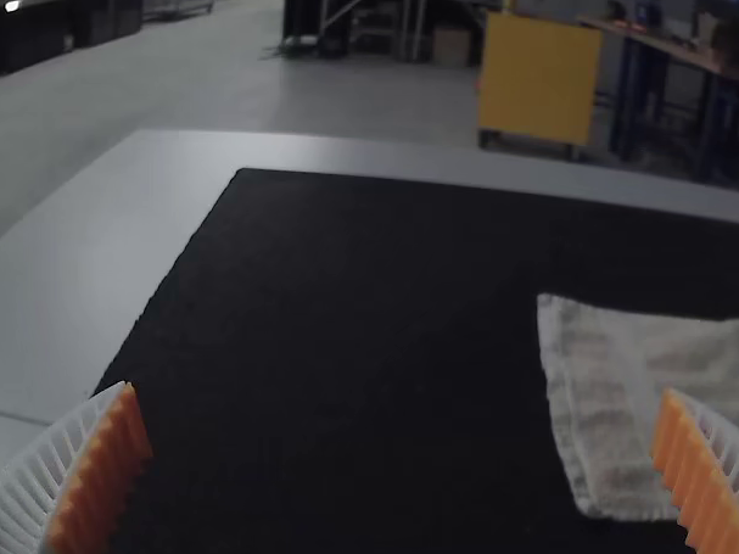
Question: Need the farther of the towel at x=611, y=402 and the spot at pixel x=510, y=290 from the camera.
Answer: the spot at pixel x=510, y=290

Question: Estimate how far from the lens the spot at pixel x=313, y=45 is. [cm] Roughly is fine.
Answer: approx. 627 cm

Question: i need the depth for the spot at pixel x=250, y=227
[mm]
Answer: approx. 708 mm

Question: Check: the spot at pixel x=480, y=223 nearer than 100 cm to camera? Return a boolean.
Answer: true

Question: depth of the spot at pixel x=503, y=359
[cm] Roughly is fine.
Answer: approx. 51 cm

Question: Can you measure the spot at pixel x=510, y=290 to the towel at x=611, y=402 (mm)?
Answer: approx. 182 mm

